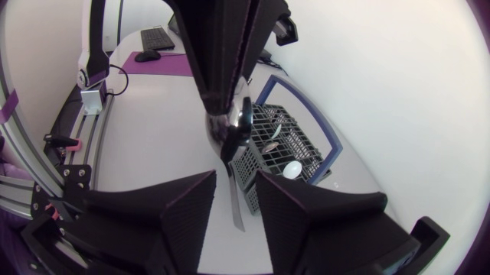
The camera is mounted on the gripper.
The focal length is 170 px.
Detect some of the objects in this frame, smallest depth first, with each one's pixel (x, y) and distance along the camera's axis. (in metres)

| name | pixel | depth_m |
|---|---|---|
| white spoon | [292, 169] | 0.256 |
| blue dish rack | [276, 140] | 0.336 |
| black computer mouse | [148, 55] | 0.646 |
| purple mouse pad | [170, 63] | 0.691 |
| black keyboard | [155, 38] | 0.857 |

